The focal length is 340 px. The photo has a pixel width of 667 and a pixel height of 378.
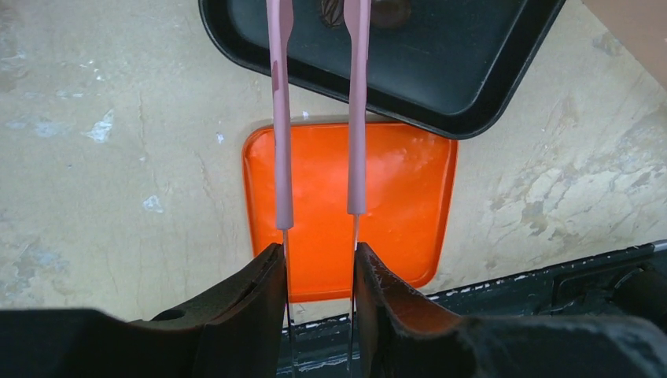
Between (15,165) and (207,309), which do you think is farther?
(15,165)

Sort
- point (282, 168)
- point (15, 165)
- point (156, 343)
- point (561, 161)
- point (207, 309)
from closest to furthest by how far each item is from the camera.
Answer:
point (156, 343) → point (207, 309) → point (282, 168) → point (15, 165) → point (561, 161)

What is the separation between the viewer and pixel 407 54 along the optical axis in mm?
267

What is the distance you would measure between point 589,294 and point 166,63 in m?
0.524

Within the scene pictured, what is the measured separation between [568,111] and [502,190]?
9.3 cm

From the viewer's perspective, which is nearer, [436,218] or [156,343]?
[156,343]

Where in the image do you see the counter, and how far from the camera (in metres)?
(119,198), 0.282 metres

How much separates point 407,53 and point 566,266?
32.9 centimetres

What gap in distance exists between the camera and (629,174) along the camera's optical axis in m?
0.360

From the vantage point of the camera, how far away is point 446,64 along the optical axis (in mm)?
275

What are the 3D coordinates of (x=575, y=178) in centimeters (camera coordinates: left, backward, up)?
(-24.8, -35.0, 1.5)

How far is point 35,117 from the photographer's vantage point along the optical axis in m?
0.245

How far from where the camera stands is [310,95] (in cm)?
27.0

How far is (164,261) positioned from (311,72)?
0.221m

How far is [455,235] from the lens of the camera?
0.359m

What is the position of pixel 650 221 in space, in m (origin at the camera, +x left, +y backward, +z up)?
(-0.371, -0.398, -0.035)

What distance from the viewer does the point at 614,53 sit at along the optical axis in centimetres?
29.5

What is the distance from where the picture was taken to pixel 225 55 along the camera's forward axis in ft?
0.733
